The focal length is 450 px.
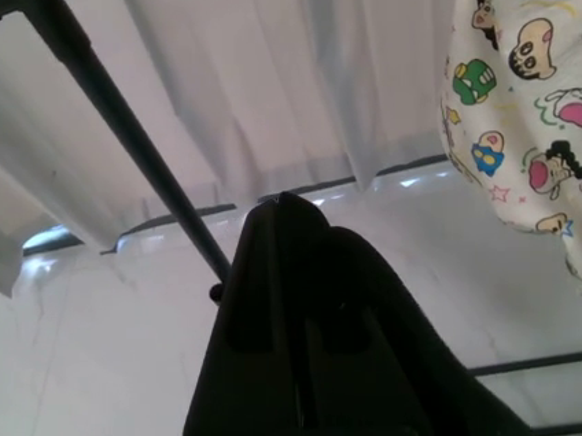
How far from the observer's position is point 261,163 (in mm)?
1468

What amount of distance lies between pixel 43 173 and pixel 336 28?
929 mm

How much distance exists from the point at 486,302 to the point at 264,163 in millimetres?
759

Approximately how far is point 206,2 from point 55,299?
113.0 centimetres

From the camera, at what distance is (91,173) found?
1.396 meters

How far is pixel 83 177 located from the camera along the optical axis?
138.7 centimetres

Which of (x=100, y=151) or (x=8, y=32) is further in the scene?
(x=100, y=151)

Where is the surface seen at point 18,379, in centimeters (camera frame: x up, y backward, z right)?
(-53.0, -135.4, -89.0)

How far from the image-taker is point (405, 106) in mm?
1356

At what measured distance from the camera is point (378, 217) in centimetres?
142.3

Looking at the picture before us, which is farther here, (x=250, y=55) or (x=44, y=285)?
(x=44, y=285)

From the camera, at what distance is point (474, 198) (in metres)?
1.389

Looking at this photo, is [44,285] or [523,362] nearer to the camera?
[523,362]

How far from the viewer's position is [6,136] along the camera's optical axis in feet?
3.764

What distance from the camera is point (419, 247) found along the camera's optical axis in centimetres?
133.6

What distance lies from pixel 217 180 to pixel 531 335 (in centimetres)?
96.6

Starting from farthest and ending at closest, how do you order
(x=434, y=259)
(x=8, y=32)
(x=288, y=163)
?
(x=288, y=163)
(x=434, y=259)
(x=8, y=32)

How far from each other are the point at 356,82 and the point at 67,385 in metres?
1.244

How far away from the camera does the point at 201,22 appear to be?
3.412ft

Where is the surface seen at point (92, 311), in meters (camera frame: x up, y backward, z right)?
(-0.320, -1.442, -0.672)

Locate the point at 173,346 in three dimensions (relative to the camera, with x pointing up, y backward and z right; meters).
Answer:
(-0.391, -1.315, -0.356)

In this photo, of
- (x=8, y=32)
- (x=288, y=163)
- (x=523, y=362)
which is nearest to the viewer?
(x=8, y=32)

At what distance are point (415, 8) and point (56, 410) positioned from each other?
149.7cm
